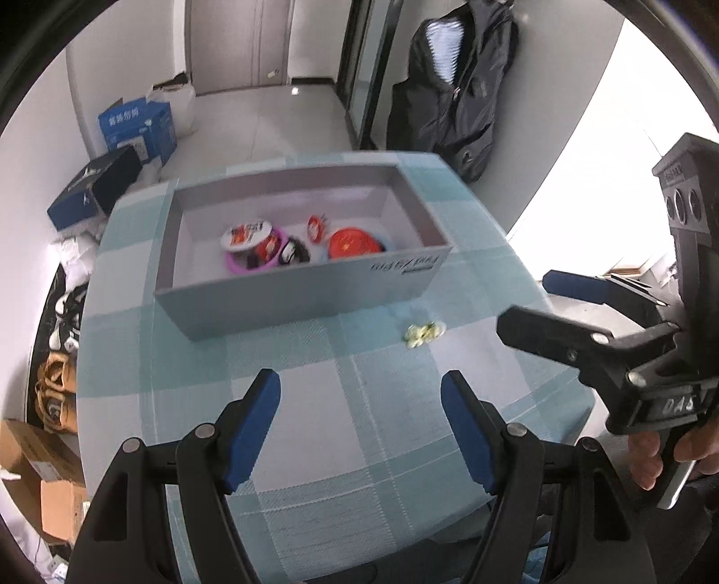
Out of point (219, 427) and point (543, 251), which one is the farther away? Return JSON. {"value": "point (543, 251)"}
How far do you reckon point (174, 406) is from point (366, 391) in cm? Return JSON. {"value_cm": 12.9}
How much distance separates the camera from point (366, 391) in cm? Return JSON. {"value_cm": 17.5}
